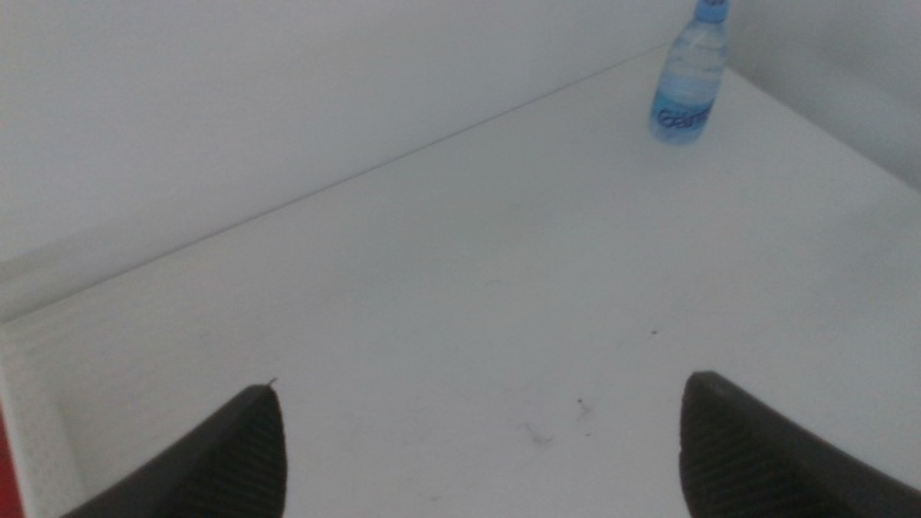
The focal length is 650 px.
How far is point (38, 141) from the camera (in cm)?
51.2
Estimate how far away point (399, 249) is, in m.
0.656
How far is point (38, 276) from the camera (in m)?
0.596
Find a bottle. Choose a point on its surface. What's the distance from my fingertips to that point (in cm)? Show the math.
Where the fingertips would meet: at (487, 419), depth ≈ 11.9 cm
Bottle: at (695, 62), depth ≈ 67.5 cm
Ahead = object depth - fingertip depth = 67.5 - 11.9 = 55.6 cm
Right of the fingertips ≈ 23.2 cm
Down from the fingertips ≈ -23.5 cm
Total distance = √(ahead² + right² + down²) = √(55.6² + 23.2² + (-23.5)²) = 64.7 cm
